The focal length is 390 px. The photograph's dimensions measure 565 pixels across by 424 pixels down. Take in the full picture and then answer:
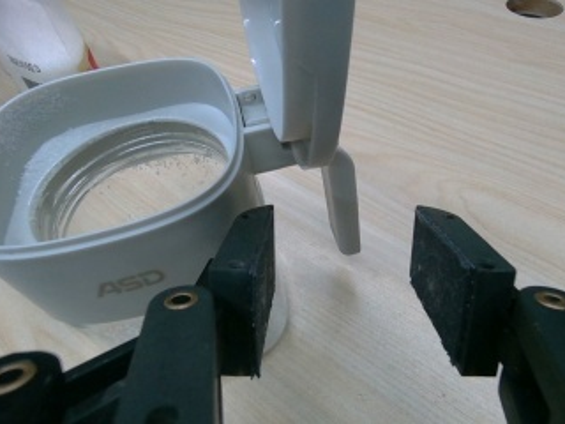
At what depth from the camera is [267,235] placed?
0.086m

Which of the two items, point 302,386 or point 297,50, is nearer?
point 297,50

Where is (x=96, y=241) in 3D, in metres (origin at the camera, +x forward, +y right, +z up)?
(0.090, -0.042, -0.007)

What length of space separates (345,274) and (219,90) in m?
0.108

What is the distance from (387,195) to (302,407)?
4.78 inches

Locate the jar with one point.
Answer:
[105, 219]

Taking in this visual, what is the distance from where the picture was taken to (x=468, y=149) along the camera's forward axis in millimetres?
234

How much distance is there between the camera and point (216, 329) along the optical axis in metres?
0.063

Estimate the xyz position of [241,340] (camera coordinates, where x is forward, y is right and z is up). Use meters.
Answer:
(0.073, -0.008, -0.024)

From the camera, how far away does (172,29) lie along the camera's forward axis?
381 millimetres

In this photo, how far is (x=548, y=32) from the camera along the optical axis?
12.20 inches

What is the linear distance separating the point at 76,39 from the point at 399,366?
24.1 cm

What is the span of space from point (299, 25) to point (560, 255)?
0.604ft

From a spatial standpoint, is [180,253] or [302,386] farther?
[302,386]

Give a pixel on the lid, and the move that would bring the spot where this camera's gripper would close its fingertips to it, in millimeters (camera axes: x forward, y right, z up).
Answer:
(301, 71), offset (-35, -14, 34)

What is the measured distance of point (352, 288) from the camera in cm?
18.5

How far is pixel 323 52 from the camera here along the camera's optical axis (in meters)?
0.074

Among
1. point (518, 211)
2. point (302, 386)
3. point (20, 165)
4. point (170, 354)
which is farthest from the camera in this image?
point (518, 211)

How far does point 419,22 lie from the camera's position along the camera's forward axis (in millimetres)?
342
